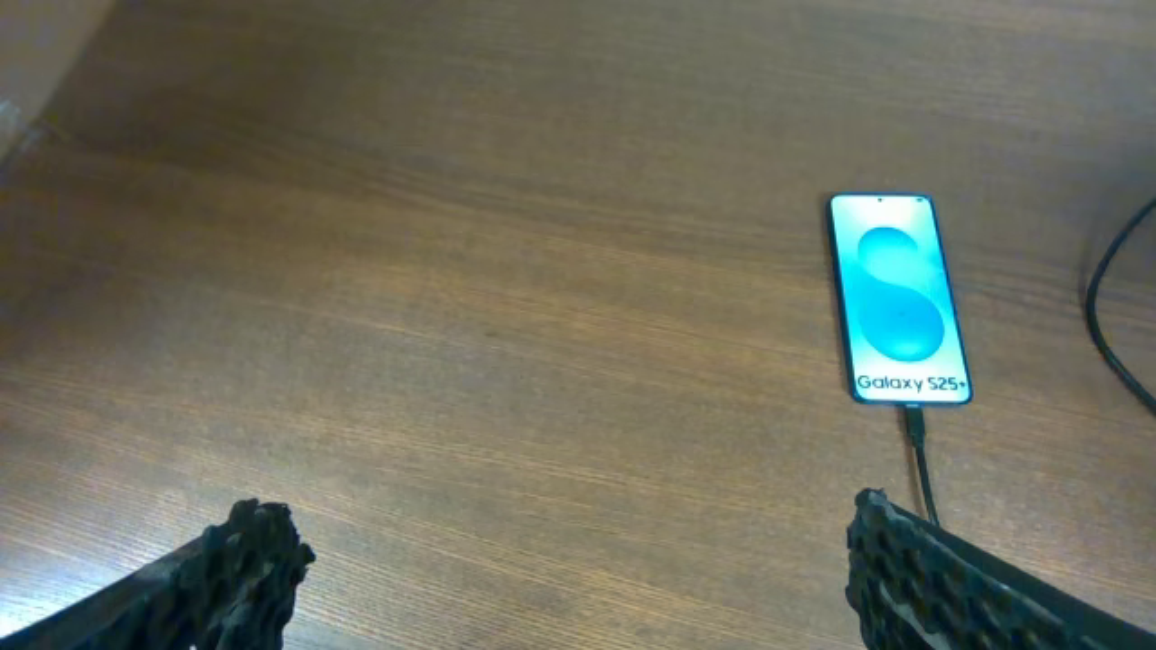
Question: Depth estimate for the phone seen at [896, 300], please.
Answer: 40.1 cm.

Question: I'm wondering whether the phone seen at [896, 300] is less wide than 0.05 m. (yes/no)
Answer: No.

